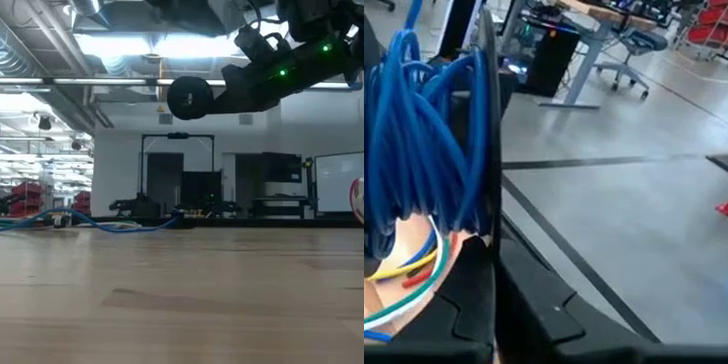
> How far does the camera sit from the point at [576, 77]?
11.2 ft
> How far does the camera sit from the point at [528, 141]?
8.7 ft
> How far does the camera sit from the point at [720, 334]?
6.1 ft
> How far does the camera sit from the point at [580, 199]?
7.5 ft
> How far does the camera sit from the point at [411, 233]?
1.3 ft
